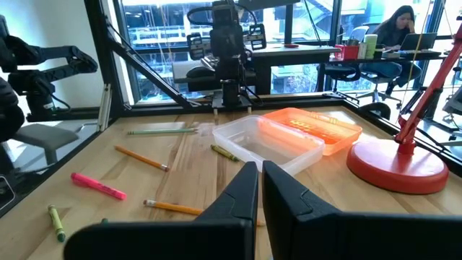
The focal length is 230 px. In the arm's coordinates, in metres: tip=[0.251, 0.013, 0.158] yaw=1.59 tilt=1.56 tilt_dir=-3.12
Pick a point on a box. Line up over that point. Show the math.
Box: at (268, 141)
Going straight down, the gripper lands: below the picture
Error right in the picture ≈ 0.052 m
Error up in the picture ≈ 0.386 m
Picture right, in the arm's axes = (cos(yaw), sin(yaw)) = (cos(1.59), sin(1.59)) = (-0.019, 1.000)
Picture up, in the arm's axes = (-sin(yaw), cos(yaw)) = (-1.000, -0.019)
Move = error right * picture right + error up * picture up = 0.052 * (-0.019, 1.000) + 0.386 * (-1.000, -0.019) = (-0.387, 0.045) m
Target = tip + move = (0.251, 0.013) + (-0.387, 0.045) = (-0.136, 0.058) m
Distance to move = sqrt((-0.387)^2 + 0.045^2) = 0.390 m
Lined up to begin with (within 0.02 m)? 0.390 >= 0.02, so no
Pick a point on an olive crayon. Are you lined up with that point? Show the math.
Olive crayon: at (225, 152)
Going straight down, the gripper lands: below the picture
Error right in the picture ≈ -0.043 m
Error up in the picture ≈ 0.337 m
Picture right, in the arm's axes = (cos(yaw), sin(yaw)) = (cos(1.59), sin(1.59)) = (-0.019, 1.000)
Picture up, in the arm's axes = (-sin(yaw), cos(yaw)) = (-1.000, -0.019)
Move = error right * picture right + error up * picture up = -0.043 * (-0.019, 1.000) + 0.337 * (-1.000, -0.019) = (-0.336, -0.049) m
Target = tip + move = (0.251, 0.013) + (-0.336, -0.049) = (-0.085, -0.036) m
Distance to move = sqrt((-0.336)^2 + (-0.049)^2) = 0.340 m
Lined up (within 0.02 m)? 0.340 >= 0.02, so no
